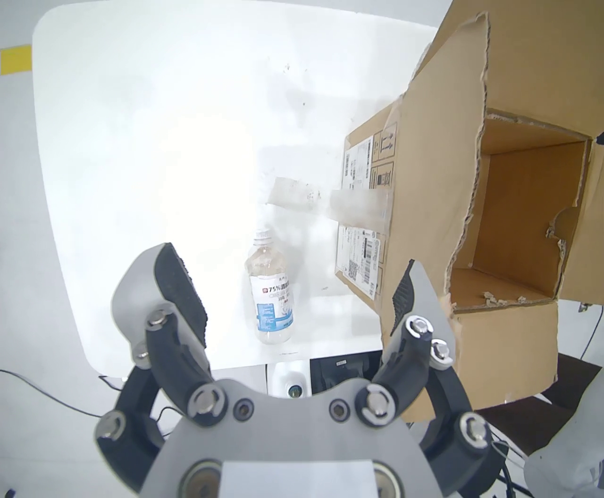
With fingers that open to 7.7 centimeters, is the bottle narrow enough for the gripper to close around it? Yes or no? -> yes
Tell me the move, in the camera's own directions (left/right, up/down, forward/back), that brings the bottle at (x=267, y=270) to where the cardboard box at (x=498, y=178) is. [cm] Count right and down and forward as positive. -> 42.1, -16.4, 6.5
